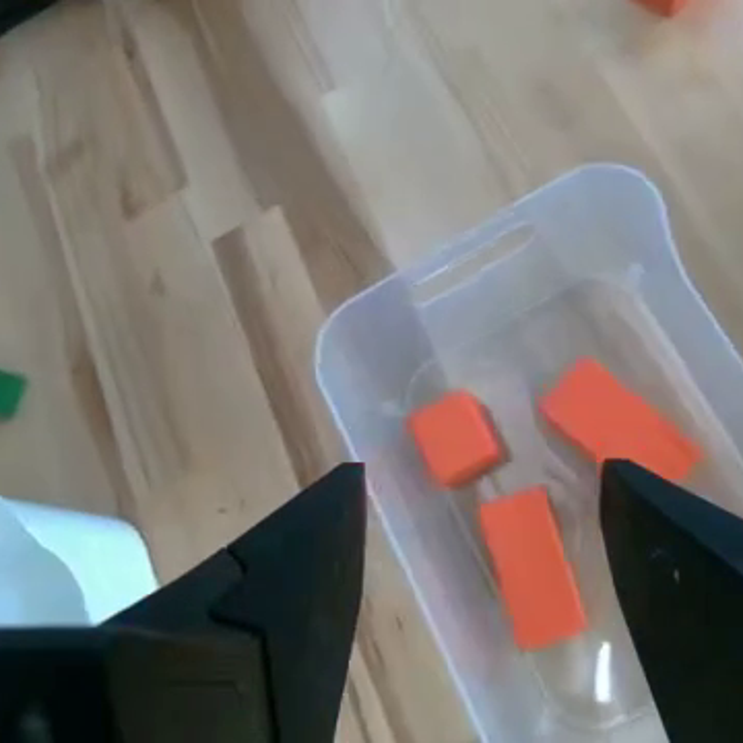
[request] Before I do anything, I need to know how wide the orange block at (618, 430) is. (in inches) Leave out the unit.
[reply] 1.2
[request] Roughly how long would you say the orange block at (618, 430) is (inches)? Leave out the unit.
[reply] 2.3
[request] Give me the range from the camera to the orange block at (618, 430). (in inches) Leave out the unit.
[reply] 10.4
